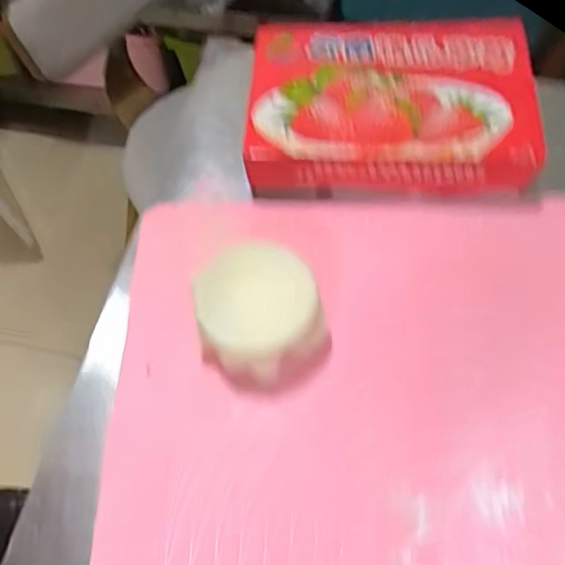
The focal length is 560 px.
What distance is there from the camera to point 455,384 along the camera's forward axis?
0.327m

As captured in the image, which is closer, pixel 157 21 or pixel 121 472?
pixel 121 472

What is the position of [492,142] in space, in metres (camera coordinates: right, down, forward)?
(0.139, -0.093, 0.369)

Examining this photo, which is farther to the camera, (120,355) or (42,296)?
(42,296)

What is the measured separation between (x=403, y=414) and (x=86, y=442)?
182 millimetres

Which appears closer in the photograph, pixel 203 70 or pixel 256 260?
pixel 256 260

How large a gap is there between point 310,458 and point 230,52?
0.355 m

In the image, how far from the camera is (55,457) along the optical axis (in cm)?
31.3

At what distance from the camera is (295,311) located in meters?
0.312

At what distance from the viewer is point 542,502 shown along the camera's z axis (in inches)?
11.69

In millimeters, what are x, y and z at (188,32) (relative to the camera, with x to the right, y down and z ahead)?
(-194, -517, 1150)

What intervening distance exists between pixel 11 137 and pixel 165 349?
5.159ft

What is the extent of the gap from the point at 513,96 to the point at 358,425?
0.827ft

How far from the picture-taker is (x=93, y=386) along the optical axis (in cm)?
32.9

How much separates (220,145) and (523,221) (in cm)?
22.5

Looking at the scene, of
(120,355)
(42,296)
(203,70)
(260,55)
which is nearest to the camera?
(120,355)

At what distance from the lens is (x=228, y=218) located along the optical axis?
1.292 ft

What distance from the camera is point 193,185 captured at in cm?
41.4

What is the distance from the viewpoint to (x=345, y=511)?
0.299m

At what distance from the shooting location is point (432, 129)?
0.369 meters

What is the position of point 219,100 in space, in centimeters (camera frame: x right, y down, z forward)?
(-5.1, -14.7, 45.1)

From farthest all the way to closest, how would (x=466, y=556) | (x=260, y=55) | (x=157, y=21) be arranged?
1. (x=157, y=21)
2. (x=260, y=55)
3. (x=466, y=556)

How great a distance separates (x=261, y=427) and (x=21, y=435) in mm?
1143
